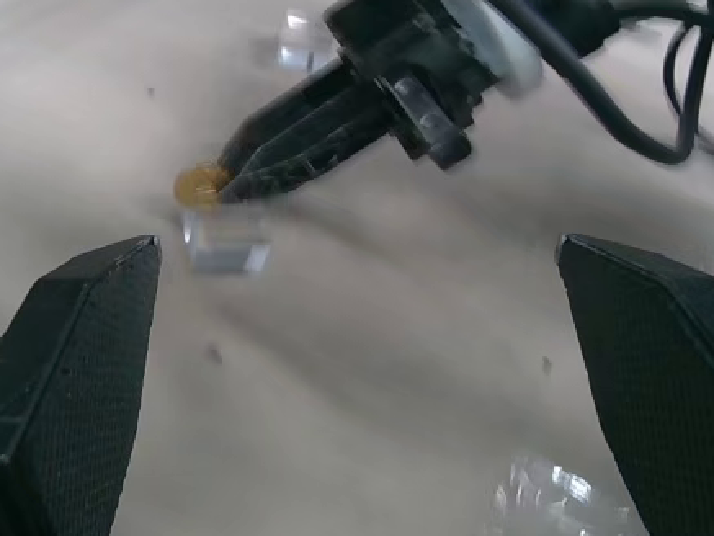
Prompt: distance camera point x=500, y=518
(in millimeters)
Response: around 226mm

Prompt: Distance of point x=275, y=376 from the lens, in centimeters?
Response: around 23.8cm

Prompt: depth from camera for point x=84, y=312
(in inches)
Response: around 2.7in

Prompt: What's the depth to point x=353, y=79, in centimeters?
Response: around 23.2cm

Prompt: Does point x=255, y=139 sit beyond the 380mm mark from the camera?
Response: no

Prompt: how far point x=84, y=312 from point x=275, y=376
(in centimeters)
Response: around 17.2cm

